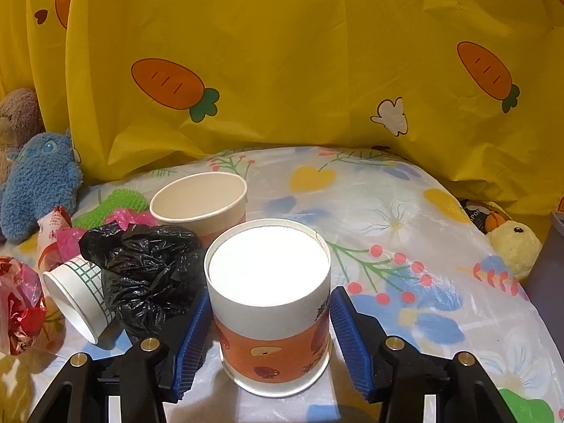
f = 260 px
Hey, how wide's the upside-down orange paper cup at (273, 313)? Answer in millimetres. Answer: roughly 47 mm
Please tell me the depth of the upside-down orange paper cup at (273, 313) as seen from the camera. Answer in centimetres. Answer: I'd estimate 8.7 cm.
